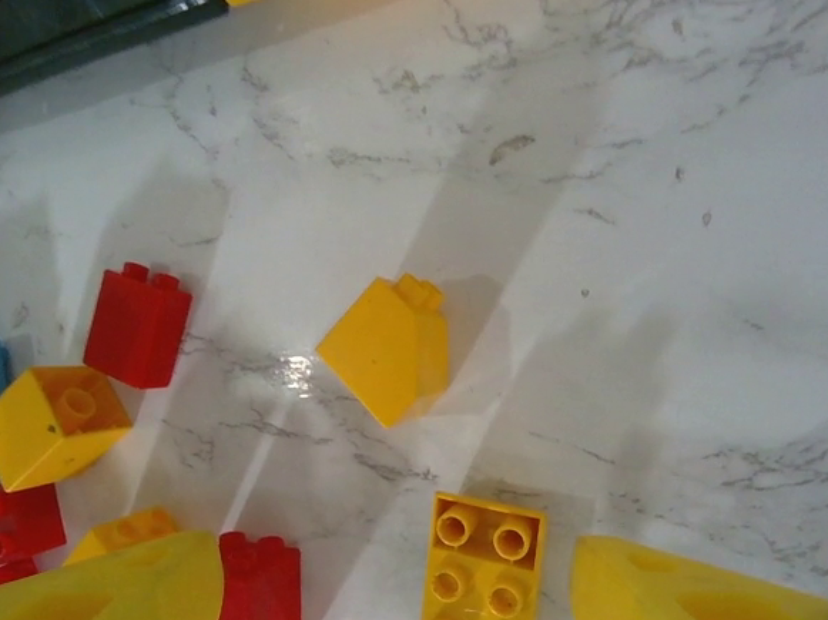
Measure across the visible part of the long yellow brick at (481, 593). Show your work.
Physical size ≈ 3.1 cm
Edge pixels: (425, 587), (537, 600)
Size in the image = sqrt((537 - 425)^2 + (600 - 587)^2) = 113 px
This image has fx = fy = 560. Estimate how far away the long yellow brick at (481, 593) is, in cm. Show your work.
Depth = focal length * physical size / size in the image = 560 * 3.1 / 113 = 15.4 cm
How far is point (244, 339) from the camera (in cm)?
20.8
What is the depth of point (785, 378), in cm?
14.6
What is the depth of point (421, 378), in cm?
15.5
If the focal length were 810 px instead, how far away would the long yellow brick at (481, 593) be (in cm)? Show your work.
Depth = focal length * physical size / size in the image = 810 * 3.1 / 113 = 22.2 cm
